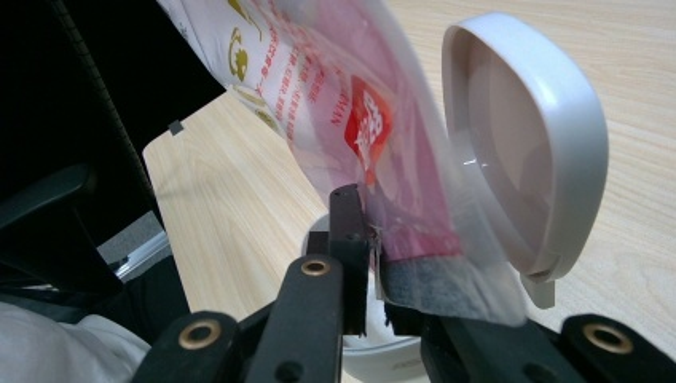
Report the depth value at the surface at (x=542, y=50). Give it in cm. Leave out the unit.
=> 8.1
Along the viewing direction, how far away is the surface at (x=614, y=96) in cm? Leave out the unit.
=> 29.2
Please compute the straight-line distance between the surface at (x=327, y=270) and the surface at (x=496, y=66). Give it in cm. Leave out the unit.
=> 8.8
